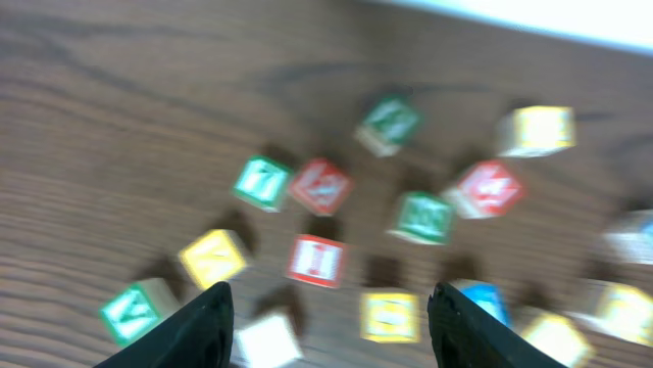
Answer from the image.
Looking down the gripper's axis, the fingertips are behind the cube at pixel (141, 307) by eight centimetres.
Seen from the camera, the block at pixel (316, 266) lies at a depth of twenty-two centimetres.
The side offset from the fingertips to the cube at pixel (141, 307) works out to twelve centimetres left.
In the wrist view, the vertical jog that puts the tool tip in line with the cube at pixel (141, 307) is nine centimetres down.
